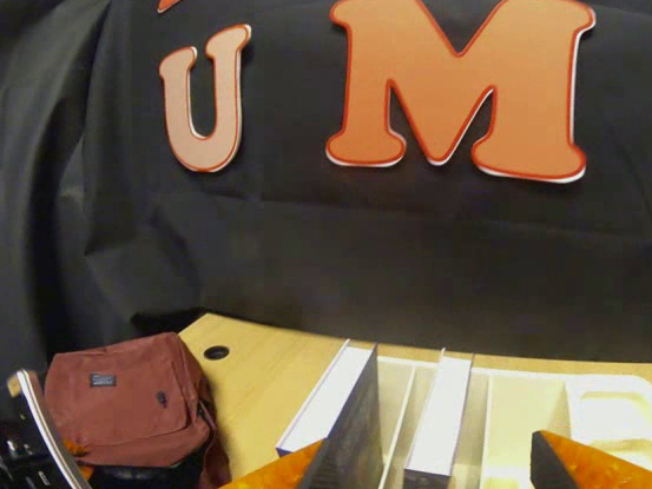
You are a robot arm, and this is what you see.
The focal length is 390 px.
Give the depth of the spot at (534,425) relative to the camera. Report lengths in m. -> The estimated depth of the spot at (534,425) from the camera is 0.336 m.
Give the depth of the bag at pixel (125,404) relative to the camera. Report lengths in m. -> The estimated depth of the bag at pixel (125,404) from the camera is 0.455 m.
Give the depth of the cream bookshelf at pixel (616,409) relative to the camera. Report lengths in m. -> The estimated depth of the cream bookshelf at pixel (616,409) from the camera is 0.259 m.
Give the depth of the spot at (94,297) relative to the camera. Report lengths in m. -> The estimated depth of the spot at (94,297) from the camera is 0.827 m.
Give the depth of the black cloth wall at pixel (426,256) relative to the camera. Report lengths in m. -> The estimated depth of the black cloth wall at pixel (426,256) from the camera is 0.591 m.
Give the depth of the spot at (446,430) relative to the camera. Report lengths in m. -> The estimated depth of the spot at (446,430) from the camera is 0.218 m.
